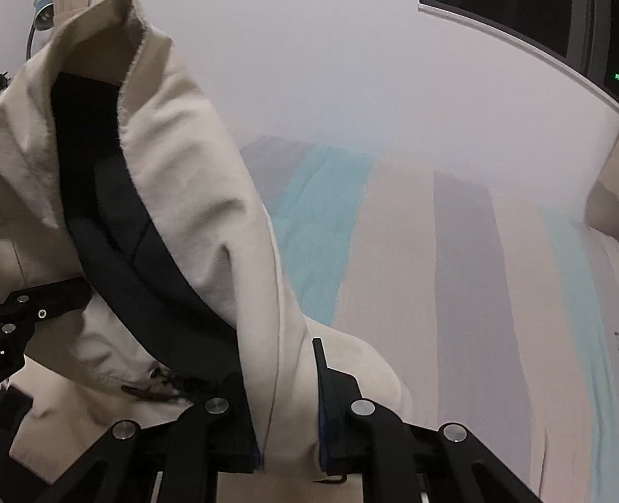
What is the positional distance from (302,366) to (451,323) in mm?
354

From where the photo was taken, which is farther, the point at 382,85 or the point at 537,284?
the point at 382,85

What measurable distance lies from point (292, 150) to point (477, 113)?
46.3 cm

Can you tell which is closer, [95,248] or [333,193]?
[95,248]

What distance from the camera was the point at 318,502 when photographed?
17.8 centimetres

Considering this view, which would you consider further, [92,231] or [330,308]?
[330,308]

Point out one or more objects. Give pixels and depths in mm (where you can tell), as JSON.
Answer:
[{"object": "dark window", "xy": [520, 2]}, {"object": "bed sheet", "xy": [456, 275], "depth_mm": 436}, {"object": "jacket", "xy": [186, 176], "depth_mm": 93}]

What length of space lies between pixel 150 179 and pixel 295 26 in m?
0.70

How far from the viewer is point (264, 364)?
8.2 cm

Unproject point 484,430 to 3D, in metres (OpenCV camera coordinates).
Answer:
(0.206, 0.199, 0.258)

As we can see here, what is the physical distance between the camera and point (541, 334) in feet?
1.18

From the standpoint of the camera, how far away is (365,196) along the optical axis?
56.4cm

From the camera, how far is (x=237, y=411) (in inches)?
2.93

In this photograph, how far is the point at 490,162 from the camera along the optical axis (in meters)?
0.65

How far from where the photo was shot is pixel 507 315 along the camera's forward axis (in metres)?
0.39

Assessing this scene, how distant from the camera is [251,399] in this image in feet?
0.26

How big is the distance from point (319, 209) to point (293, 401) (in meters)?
0.46

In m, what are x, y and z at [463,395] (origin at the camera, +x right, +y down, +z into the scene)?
(0.187, 0.166, 0.293)
